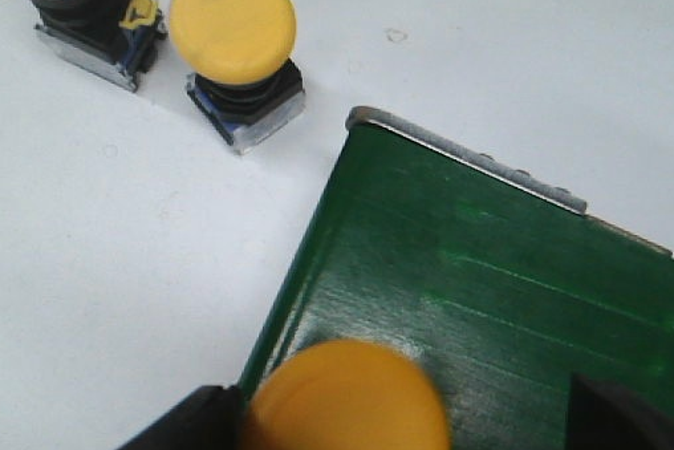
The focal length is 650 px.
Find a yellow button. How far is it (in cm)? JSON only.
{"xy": [234, 33], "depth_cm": 20.1}
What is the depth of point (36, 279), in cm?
25.2
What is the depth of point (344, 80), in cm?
28.0
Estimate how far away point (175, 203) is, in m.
0.263
